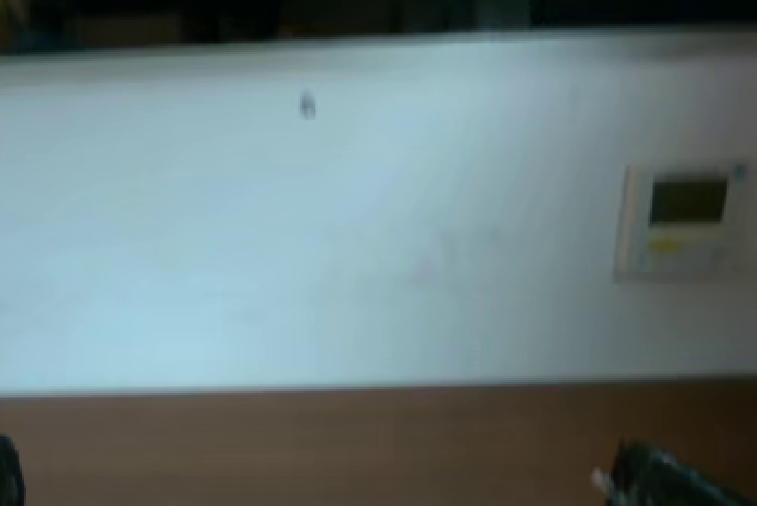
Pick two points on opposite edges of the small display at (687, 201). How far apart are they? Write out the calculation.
Actual size ≈ 7.9 cm
Opposite edges: (652, 201), (724, 201)
Size in pixels = 724 - 652 = 72 px
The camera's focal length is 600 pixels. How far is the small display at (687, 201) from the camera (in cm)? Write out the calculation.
Distance from the camera = focal length · actual size / size in pixels = 600 · 7.9 / 72 = 65.8 cm
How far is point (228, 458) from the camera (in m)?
0.61
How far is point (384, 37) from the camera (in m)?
0.65
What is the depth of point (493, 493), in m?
0.55
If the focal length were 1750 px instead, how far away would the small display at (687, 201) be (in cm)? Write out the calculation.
Distance from the camera = focal length · actual size / size in pixels = 1750 · 7.9 / 72 = 192.0 cm
